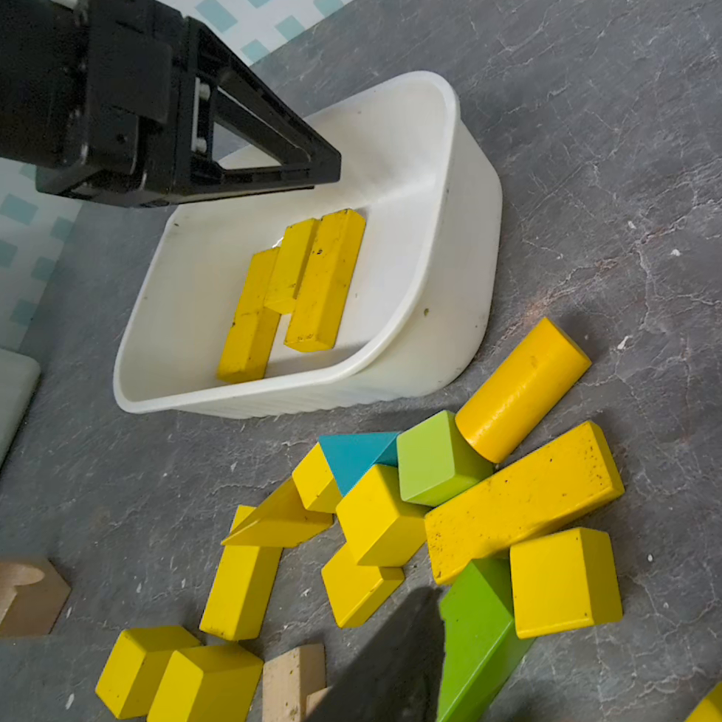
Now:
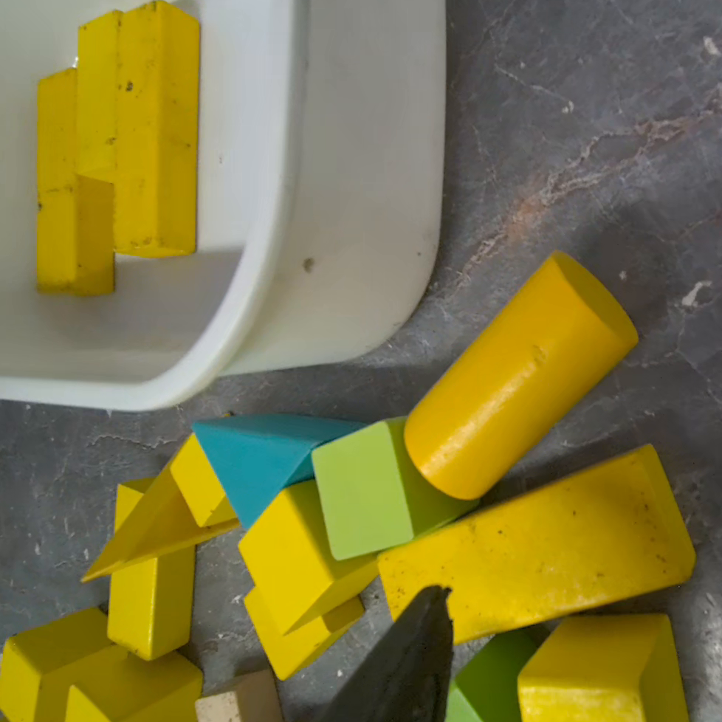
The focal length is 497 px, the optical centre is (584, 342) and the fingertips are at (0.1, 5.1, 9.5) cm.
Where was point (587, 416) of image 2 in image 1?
[563, 418]
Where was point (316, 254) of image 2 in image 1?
[430, 307]
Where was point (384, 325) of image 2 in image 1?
[450, 368]
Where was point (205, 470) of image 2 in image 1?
[320, 463]
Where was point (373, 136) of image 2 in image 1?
[460, 264]
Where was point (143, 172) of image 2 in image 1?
[316, 297]
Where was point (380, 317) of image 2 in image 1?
[450, 361]
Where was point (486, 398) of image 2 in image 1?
[508, 394]
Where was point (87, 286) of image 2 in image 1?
[250, 373]
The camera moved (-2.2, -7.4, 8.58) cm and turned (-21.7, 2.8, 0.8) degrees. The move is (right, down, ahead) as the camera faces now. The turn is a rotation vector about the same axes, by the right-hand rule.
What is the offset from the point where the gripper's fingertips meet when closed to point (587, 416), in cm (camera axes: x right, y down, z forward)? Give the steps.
Same point in image 1: (563, 418)
Lens distortion: small
With the camera's turn undone = (563, 418) rotated by (21.7, -2.8, -0.8) degrees = (538, 228)
Parallax in y = 228 − 416 = -188 px
Pixels from centre = 228 − 342 = -114 px
Depth = (focal length × move down − pixels from centre × move ahead) / parallax = (497 × (-7.4) − (-114) × 8.58) / (-188) = (-3677.8 − (-978.12)) / (-188) = -2699.68 / (-188) = 14.4 cm
Right of the camera = (x − centre x) × depth / focal length = (587 − 584) × 14.4 / 497 = 0.1 cm
Down from the camera = (y − centre y) × depth / focal length = (416 − 342) × 14.4 / 497 = 2.1 cm
Offset = (right, down, depth) − fingertips = (0.1, 2.1, 14.4) − (0.1, 5.1, 9.5) = (0.0, -3.0, 4.9) cm
Would the fingertips close on that exact spot? no
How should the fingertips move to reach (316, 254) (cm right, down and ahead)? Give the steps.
Same point in image 1: (430, 307)
Lens distortion: small
With the camera's turn undone = (430, 307) rotated by (21.7, -2.8, -0.8) degrees = (382, 103)
Parallax in y = 103 − 254 = -151 px
Pixels from centre = 103 − 342 = -239 px
Depth = (focal length × move down − pixels from centre × move ahead) / parallax = (497 × (-7.4) − (-239) × 8.58) / (-151) = (-3677.8 − (-2050.62)) / (-151) = -1627.18 / (-151) = 10.8 cm
Right of the camera = (x − centre x) × depth / focal length = (316 − 584) × 10.8 / 497 = -5.8 cm
Down from the camera = (y − centre y) × depth / focal length = (254 − 342) × 10.8 / 497 = -1.9 cm
Offset = (right, down, depth) − fingertips = (-5.8, -1.9, 10.8) − (0.1, 5.1, 9.5) = (-5.9, -7.0, 1.3) cm
Would the fingertips close on that exact spot? no
